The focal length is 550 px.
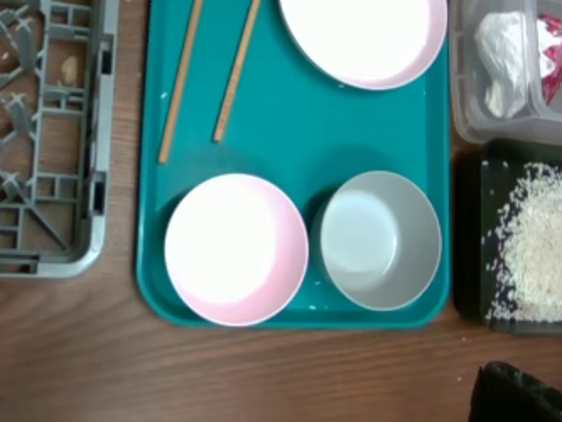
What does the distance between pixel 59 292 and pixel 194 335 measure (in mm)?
119

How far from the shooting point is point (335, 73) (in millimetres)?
520

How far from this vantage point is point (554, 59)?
610 millimetres

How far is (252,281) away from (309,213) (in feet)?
0.301

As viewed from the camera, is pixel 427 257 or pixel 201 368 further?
pixel 427 257

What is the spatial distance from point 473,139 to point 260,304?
0.969 ft

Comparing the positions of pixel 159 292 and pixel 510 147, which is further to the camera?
pixel 510 147

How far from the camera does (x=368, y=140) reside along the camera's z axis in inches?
21.54

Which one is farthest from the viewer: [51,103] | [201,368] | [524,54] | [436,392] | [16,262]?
[436,392]

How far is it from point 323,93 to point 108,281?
26.4 centimetres

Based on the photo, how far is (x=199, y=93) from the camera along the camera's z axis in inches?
18.97

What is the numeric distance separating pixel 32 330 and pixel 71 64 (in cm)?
21.9

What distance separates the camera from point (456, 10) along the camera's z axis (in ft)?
1.956

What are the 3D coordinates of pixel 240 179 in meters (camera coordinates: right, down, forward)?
(-0.034, -0.026, 0.444)

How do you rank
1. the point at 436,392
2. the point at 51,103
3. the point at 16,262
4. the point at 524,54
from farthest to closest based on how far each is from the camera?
the point at 436,392 > the point at 524,54 > the point at 51,103 > the point at 16,262

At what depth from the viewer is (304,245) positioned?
0.461 metres

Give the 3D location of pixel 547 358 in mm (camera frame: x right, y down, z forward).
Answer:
(275, 153, 616)

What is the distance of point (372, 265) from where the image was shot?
53.1cm

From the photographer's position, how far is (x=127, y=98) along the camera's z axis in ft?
1.505

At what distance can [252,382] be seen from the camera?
486mm

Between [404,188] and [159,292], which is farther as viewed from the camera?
[404,188]

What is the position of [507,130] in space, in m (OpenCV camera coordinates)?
(0.220, -0.080, 0.567)

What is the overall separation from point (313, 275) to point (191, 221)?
0.136m
